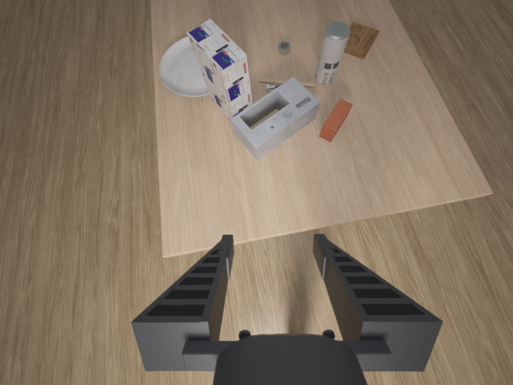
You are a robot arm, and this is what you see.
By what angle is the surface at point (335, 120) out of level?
0 deg

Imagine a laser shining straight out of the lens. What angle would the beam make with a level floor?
72 deg

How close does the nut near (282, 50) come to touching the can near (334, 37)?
10.6 cm

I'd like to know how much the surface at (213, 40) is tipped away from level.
0 deg

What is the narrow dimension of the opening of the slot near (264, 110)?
4.6 cm

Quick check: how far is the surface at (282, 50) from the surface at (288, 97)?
20.7 cm

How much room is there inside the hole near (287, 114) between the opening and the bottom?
0.6 cm

